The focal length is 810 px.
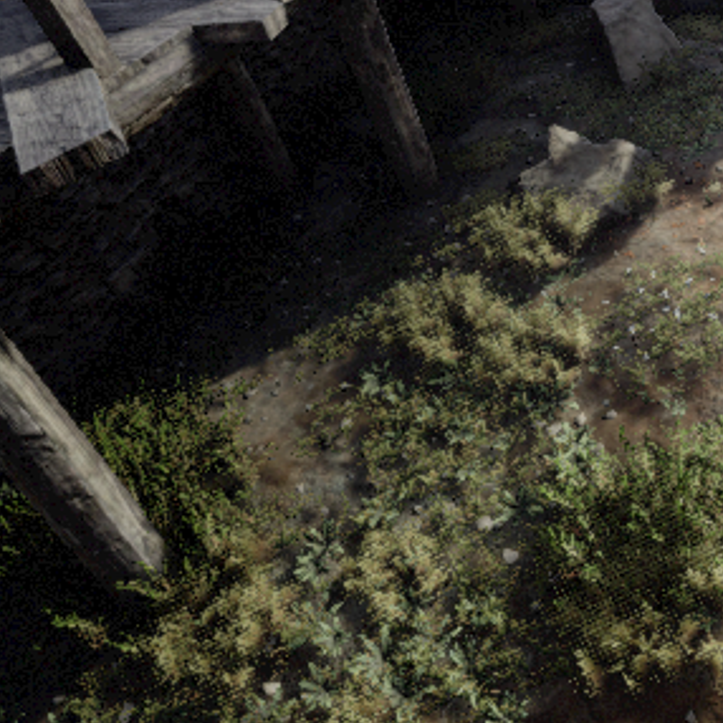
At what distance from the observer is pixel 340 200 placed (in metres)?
9.15

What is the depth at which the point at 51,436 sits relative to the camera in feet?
16.2

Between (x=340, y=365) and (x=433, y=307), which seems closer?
(x=433, y=307)

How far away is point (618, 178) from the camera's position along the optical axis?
22.7 feet

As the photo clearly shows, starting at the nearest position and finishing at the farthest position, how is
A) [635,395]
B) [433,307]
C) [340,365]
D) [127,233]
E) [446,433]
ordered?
1. [635,395]
2. [446,433]
3. [433,307]
4. [340,365]
5. [127,233]

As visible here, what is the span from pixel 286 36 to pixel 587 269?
569 centimetres

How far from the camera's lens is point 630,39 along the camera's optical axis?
336 inches

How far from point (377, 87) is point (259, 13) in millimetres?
2423

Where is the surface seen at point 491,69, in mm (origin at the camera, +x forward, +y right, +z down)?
(9858, 1662, -3622)

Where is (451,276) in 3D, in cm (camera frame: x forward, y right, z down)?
(719, 85, -76)

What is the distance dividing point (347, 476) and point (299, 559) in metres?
0.75

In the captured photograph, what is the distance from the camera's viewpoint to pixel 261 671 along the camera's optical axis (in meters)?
5.10

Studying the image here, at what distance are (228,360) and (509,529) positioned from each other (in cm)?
343

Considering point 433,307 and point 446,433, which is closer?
point 446,433

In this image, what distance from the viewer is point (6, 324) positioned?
23.9 ft

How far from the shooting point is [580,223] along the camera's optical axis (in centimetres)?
673

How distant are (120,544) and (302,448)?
147 cm

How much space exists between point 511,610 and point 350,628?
3.34 feet

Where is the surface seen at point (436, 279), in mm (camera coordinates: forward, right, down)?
(7350, 728, -753)

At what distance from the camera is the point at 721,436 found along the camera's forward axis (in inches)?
190

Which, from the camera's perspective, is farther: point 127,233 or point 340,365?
point 127,233

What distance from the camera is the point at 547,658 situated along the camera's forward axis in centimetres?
443

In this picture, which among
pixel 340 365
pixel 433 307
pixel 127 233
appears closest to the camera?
pixel 433 307
